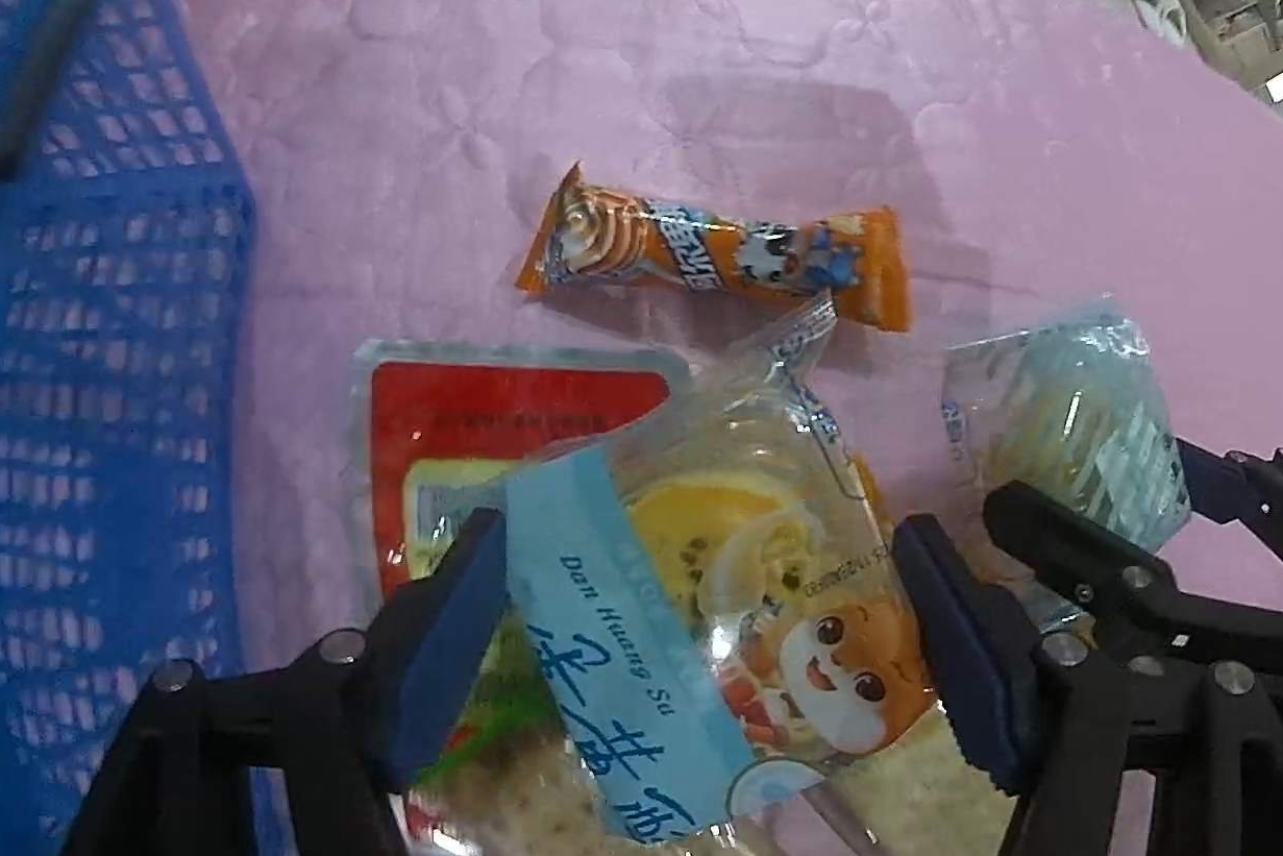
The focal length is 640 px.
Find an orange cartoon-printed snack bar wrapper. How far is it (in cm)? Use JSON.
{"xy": [714, 260], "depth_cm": 16.4}
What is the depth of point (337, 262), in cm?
15.9
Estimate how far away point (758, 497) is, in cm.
10.9
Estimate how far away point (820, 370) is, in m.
0.19
